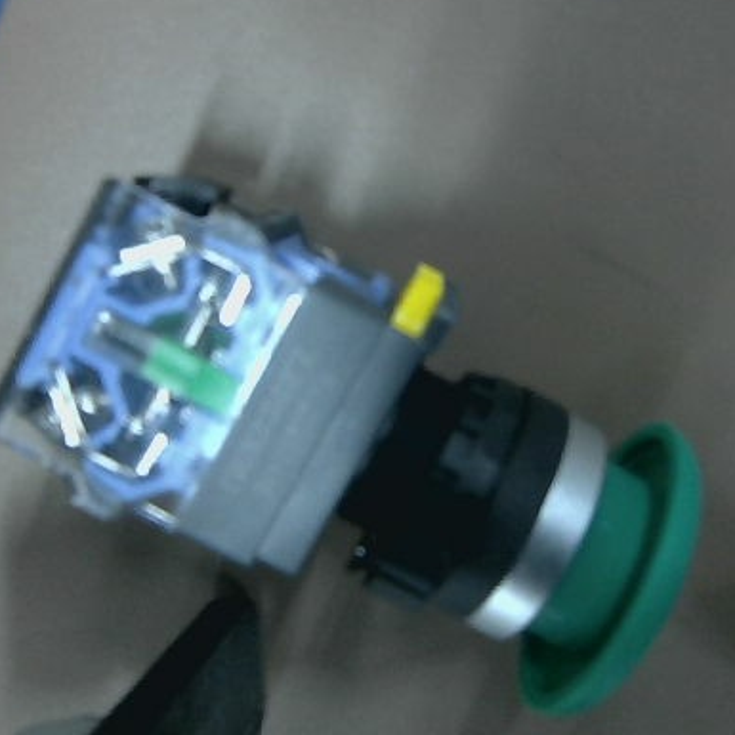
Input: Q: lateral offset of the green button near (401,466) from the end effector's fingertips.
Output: left: 1.7 cm
